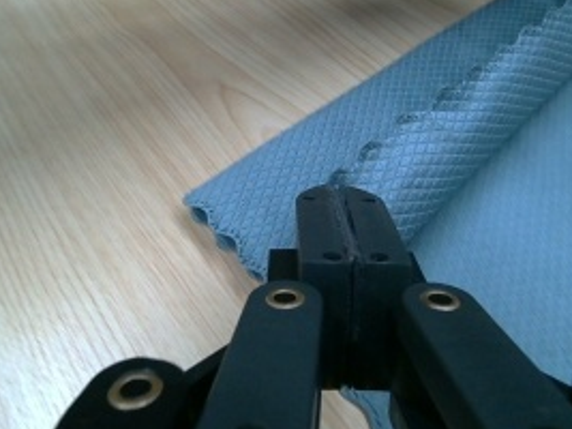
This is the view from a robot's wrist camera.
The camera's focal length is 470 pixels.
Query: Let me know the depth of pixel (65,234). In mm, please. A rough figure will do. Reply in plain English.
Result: It's 148 mm away.
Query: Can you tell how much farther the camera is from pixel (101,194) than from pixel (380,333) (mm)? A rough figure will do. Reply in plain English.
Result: 78 mm behind.
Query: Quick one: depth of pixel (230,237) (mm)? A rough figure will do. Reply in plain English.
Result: Estimated at 126 mm.
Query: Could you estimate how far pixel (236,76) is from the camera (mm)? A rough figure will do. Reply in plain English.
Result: I'd estimate 191 mm.
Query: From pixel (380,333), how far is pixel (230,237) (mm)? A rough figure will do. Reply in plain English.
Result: It comes to 58 mm.
